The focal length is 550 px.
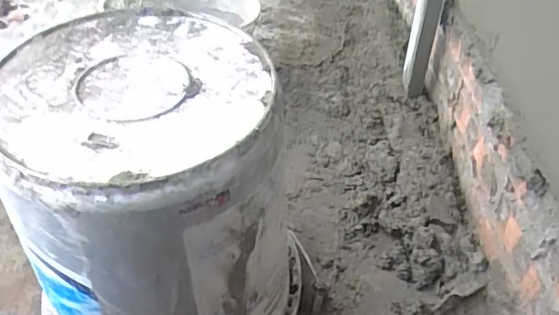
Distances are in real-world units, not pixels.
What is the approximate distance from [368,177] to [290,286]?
0.250m

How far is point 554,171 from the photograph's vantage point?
542mm

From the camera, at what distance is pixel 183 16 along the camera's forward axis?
22.78 inches

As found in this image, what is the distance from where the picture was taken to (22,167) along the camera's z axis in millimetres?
414

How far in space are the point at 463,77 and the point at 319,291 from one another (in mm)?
381

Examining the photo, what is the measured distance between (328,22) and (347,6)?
0.272 ft

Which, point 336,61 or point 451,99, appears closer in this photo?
point 451,99

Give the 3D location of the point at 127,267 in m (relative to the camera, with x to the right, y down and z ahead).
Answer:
(-0.127, 0.093, 0.458)

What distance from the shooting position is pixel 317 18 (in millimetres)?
1262

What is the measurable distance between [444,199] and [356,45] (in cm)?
45.5

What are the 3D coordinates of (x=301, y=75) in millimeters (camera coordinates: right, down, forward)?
(46, -164, 1105)

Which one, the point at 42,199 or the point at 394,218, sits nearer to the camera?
the point at 42,199

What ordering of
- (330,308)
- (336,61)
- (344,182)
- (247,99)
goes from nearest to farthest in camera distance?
(247,99) → (330,308) → (344,182) → (336,61)

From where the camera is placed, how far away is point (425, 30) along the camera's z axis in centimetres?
90.3

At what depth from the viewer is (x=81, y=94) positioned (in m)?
0.488

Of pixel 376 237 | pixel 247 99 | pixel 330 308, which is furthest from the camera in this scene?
pixel 376 237

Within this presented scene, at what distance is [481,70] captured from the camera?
2.383 ft

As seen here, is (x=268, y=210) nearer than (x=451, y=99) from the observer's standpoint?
Yes

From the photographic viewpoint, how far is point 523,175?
0.612 meters

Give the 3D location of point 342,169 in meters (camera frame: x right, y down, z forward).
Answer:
(0.105, 0.020, 0.905)

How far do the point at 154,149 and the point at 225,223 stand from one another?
0.286 feet

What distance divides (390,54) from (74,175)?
752mm

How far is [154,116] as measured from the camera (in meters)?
0.466
